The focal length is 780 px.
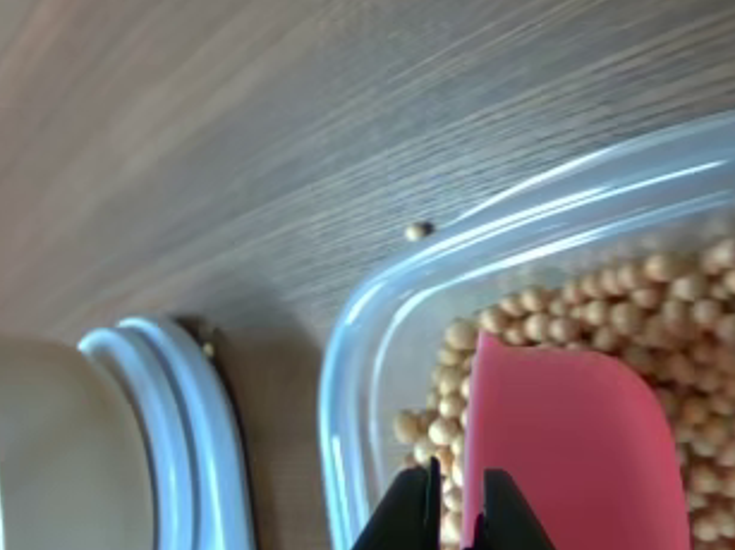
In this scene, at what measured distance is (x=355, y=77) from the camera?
11.42 inches

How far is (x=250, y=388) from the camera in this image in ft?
1.171

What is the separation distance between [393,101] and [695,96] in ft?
0.384

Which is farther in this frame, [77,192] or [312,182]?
[77,192]

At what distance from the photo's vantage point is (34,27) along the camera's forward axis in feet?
1.936

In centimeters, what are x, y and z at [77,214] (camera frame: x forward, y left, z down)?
(52.5, 18.5, -4.1)

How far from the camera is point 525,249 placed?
0.480ft

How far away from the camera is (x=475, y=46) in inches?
9.48

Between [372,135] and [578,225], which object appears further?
[372,135]

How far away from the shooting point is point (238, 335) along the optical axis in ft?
1.194

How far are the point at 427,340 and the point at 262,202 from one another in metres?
0.185

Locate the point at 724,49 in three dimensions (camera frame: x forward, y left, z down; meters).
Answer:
(0.175, -0.086, -0.054)

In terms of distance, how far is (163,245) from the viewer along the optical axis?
42.4 cm

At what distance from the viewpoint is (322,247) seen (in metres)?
0.310

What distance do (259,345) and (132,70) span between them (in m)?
0.199

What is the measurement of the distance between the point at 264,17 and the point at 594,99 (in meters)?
0.183

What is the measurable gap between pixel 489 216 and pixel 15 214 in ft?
1.886

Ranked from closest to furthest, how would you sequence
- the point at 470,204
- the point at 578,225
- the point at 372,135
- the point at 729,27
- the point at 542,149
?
the point at 578,225
the point at 729,27
the point at 542,149
the point at 470,204
the point at 372,135

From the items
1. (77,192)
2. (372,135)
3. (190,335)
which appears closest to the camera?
(372,135)

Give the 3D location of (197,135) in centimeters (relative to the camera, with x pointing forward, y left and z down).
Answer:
(39.2, 8.3, -7.0)

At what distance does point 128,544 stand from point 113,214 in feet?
0.708

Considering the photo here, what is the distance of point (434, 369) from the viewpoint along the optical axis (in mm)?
176

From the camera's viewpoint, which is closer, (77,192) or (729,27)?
(729,27)
